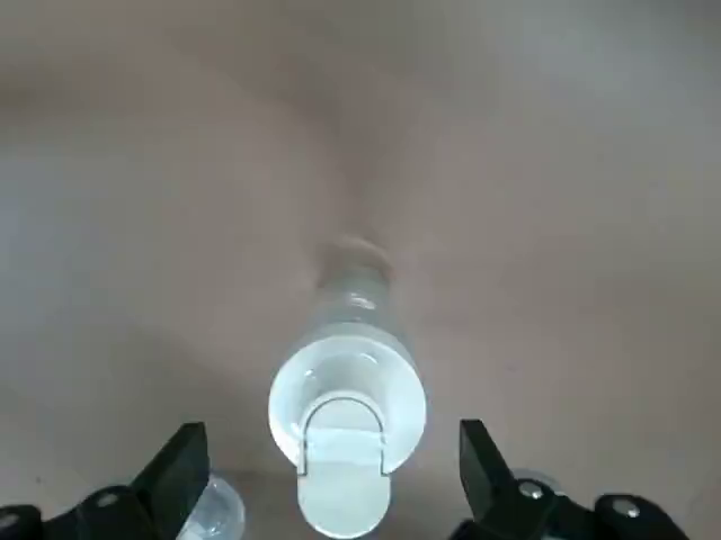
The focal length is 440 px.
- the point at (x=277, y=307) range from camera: 384 millimeters
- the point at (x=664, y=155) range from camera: 370 millimeters
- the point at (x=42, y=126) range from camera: 362 millimeters
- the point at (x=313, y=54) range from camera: 357 millimeters
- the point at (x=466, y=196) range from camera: 373 millimeters
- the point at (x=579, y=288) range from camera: 385 millimeters
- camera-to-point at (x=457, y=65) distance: 359 millimeters
